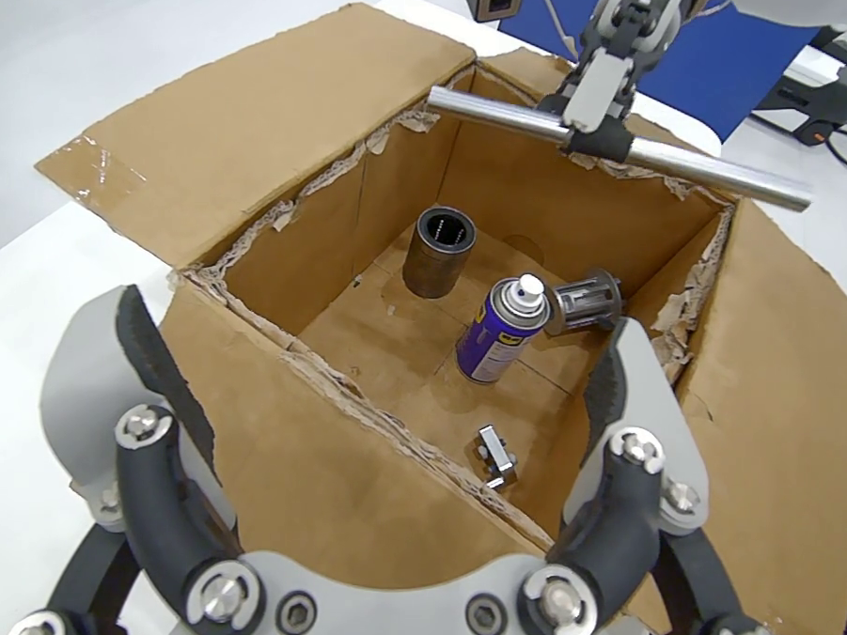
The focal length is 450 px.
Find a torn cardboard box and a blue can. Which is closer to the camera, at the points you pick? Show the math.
Torn cardboard box: at (281, 173), depth ≈ 25.2 cm
Blue can: at (515, 311), depth ≈ 30.4 cm
Compare the depths: 25.2 < 30.4
Closer: torn cardboard box
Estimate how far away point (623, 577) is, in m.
0.064
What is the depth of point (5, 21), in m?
1.704
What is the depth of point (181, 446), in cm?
8.3
